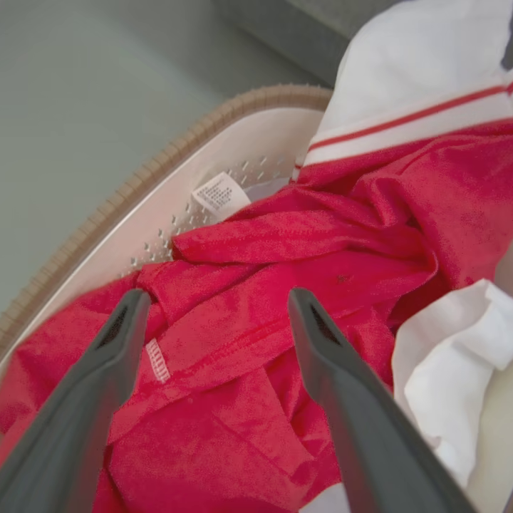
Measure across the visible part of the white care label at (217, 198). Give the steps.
Real span ≈ 2.9 cm
Endpoints: (204, 207), (239, 185)
Span in the image = √((239 - 204)² + (207 - 185)²) = 41 px
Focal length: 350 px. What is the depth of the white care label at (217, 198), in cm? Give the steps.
Distance from the camera = focal length · real span / span in the image = 350 · 2.9 / 41 = 24.8 cm
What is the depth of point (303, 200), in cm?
21.1
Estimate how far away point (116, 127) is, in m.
0.390
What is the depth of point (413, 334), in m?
0.181
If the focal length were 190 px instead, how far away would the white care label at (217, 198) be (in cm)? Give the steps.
Distance from the camera = focal length · real span / span in the image = 190 · 2.9 / 41 = 13.4 cm
